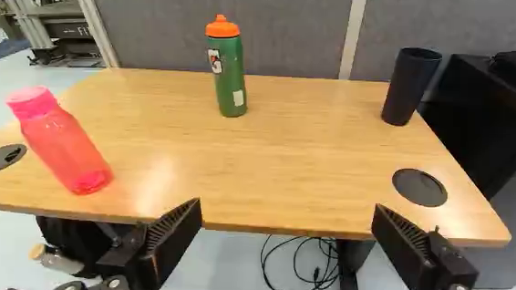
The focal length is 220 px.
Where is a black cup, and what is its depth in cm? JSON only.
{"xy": [417, 64], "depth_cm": 46.7}
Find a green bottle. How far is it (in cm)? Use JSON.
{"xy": [224, 41], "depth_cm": 45.8}
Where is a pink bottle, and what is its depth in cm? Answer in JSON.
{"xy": [54, 134], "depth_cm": 31.4}
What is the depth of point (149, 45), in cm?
77.5
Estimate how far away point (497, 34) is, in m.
0.691
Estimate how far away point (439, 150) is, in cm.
49.4
